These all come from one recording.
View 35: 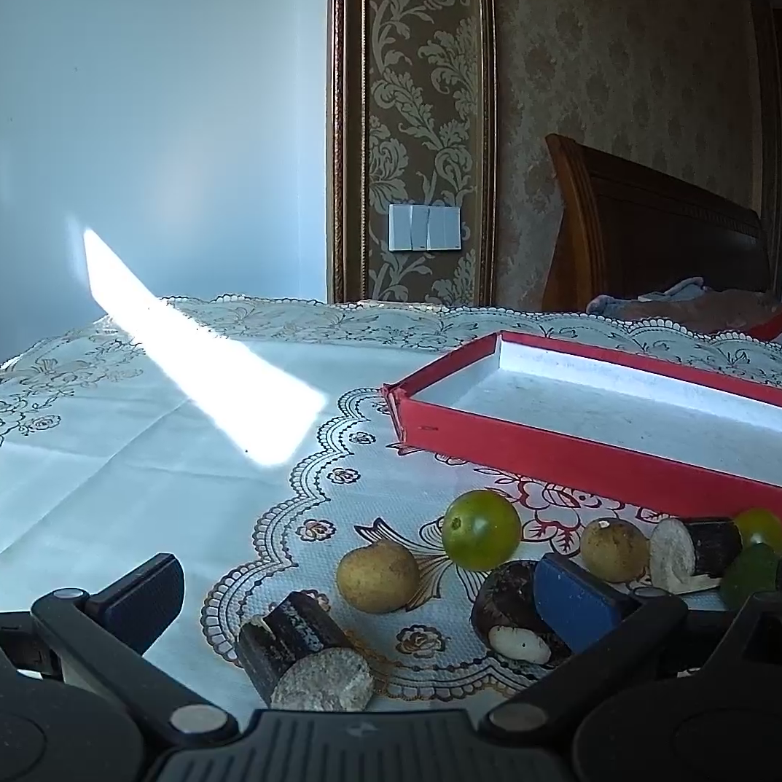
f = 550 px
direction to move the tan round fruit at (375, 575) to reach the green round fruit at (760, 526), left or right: right
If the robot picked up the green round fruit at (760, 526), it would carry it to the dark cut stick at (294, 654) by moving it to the left in the frame.
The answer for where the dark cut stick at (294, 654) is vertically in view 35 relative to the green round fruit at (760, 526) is down.
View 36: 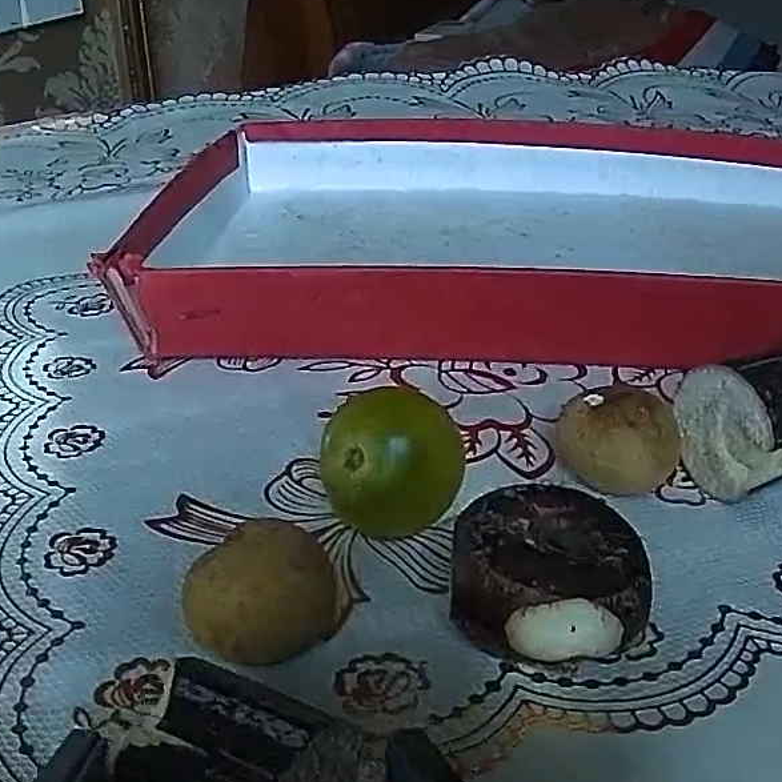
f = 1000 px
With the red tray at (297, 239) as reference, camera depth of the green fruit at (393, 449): closer.
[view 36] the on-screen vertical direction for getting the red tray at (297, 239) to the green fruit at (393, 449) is down
